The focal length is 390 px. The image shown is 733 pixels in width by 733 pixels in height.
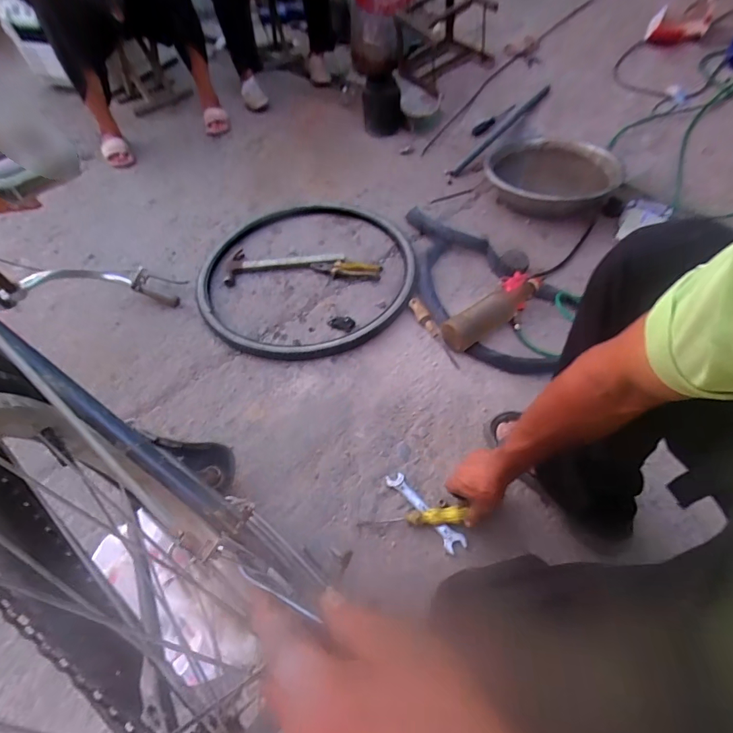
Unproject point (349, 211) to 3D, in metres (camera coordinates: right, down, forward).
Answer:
(-0.055, -0.493, 1.245)

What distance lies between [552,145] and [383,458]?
121.1 cm

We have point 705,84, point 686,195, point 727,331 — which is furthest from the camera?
point 705,84

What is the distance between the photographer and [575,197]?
44.09 inches

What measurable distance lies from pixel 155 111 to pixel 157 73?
24.3 centimetres

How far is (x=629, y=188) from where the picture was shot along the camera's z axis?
1167 mm

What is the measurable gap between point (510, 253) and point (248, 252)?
0.75 metres

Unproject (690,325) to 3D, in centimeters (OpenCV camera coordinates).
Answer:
(24.5, -3.1, 29.6)

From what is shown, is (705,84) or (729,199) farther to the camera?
(705,84)

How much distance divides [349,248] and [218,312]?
0.40 meters

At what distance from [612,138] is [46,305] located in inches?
71.79

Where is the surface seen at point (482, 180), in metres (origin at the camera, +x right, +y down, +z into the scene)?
(0.397, -0.637, 1.345)

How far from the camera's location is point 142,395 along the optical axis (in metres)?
0.88

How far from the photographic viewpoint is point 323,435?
0.80 meters

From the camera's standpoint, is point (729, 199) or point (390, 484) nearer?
point (390, 484)

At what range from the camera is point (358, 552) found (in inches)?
26.33

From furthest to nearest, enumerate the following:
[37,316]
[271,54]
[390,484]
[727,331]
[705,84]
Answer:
[271,54], [705,84], [37,316], [390,484], [727,331]

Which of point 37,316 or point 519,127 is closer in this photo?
point 37,316

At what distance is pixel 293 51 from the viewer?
6.884 ft

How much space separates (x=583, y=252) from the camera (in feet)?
3.51

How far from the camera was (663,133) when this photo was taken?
1307mm

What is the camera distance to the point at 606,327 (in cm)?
48.6

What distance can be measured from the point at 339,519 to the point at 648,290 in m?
0.57
